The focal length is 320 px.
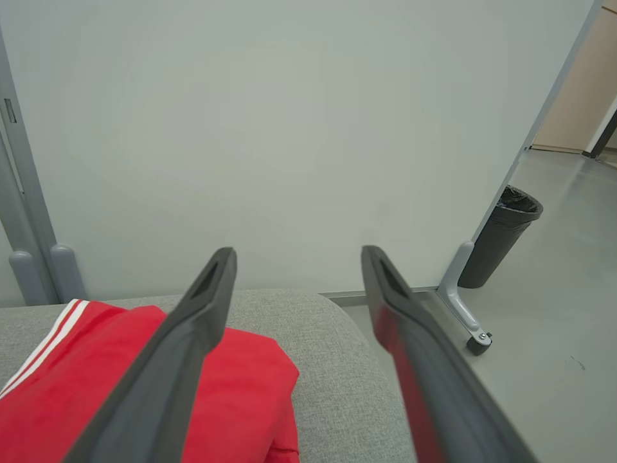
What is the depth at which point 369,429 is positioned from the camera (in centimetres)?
25.7

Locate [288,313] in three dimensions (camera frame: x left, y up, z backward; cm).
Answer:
(2.0, -8.5, -33.2)

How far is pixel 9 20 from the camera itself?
317 mm

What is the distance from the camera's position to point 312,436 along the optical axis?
238 millimetres

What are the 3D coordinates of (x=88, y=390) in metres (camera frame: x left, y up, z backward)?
(0.137, -0.099, -0.185)

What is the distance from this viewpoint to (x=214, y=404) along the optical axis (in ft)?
0.659

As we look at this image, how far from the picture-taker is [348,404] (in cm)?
26.9

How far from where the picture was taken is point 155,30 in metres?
0.370

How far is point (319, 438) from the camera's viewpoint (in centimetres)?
23.9

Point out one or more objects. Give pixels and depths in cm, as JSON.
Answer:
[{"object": "red garment", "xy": [235, 386], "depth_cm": 21.7}]

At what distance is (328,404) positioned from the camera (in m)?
0.263
